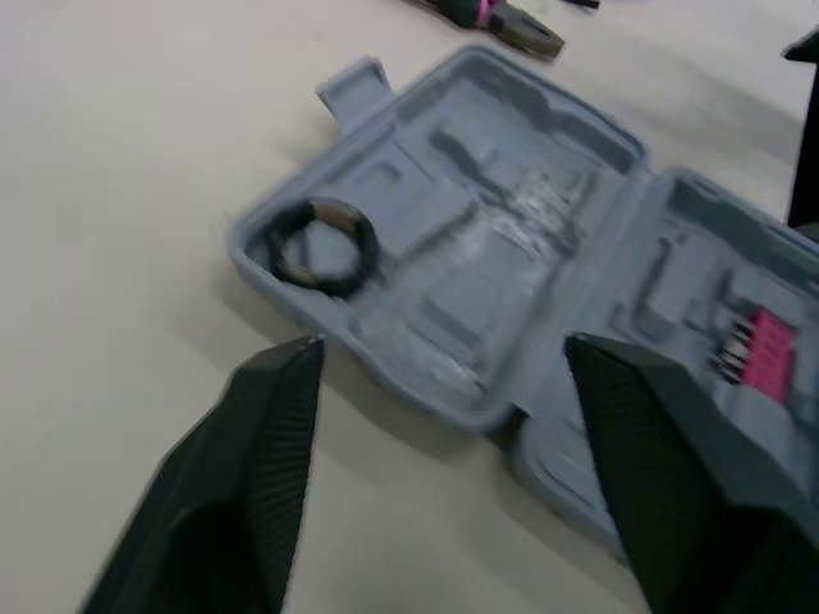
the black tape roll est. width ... 43 millimetres
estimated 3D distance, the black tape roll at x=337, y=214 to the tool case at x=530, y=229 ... 89 millimetres
